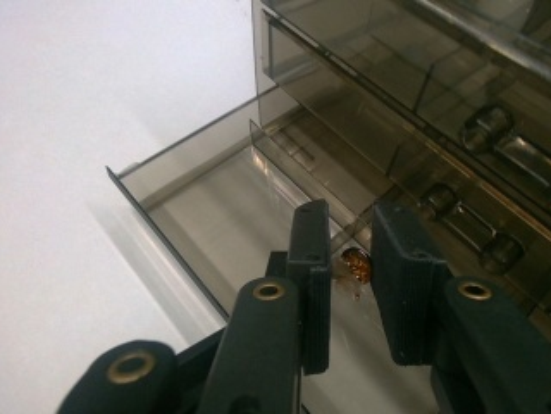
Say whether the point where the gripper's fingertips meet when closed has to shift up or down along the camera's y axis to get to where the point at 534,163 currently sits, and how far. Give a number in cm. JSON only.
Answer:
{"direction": "up", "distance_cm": 1.7}

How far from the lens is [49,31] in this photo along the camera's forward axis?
0.25m

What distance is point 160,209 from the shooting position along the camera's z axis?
177mm

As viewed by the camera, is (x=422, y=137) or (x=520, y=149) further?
(x=422, y=137)

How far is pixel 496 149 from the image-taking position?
0.09 m

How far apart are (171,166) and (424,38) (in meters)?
0.12

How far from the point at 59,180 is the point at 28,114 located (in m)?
0.05

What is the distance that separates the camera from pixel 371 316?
0.490 feet

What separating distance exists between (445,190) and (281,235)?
2.99 inches

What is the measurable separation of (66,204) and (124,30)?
0.455 feet

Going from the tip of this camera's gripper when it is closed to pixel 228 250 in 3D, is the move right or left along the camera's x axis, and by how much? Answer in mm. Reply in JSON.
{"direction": "left", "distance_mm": 39}

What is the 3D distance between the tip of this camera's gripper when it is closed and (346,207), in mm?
69

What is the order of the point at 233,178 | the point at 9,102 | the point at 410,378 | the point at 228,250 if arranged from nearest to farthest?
the point at 410,378 → the point at 228,250 → the point at 233,178 → the point at 9,102

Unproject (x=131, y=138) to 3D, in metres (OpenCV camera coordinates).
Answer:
(-0.075, -0.036, 0.203)

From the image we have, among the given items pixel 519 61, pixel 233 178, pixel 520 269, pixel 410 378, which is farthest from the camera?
pixel 233 178

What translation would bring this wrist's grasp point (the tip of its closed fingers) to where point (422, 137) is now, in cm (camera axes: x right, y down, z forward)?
(2.9, -2.9, 0.6)

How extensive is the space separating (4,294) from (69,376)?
1.79 inches

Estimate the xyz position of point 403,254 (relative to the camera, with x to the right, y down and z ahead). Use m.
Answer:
(0.025, 0.009, 0.070)

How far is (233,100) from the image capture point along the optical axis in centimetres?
22.1

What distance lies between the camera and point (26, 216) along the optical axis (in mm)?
177

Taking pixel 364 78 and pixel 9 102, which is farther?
pixel 9 102

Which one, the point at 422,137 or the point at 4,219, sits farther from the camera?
the point at 4,219

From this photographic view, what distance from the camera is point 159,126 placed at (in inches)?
8.22

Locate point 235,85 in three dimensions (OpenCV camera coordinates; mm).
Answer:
(-24, -73, 228)

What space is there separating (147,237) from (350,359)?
0.332ft

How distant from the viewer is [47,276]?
0.16 m

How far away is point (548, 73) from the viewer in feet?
0.26
